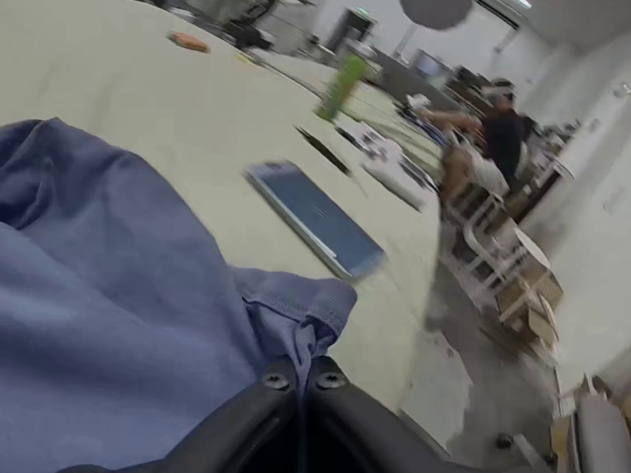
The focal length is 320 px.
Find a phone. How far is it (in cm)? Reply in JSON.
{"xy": [344, 246], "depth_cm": 28.4}
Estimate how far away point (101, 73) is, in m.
0.327
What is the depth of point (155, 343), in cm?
11.3
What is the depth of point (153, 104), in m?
0.330
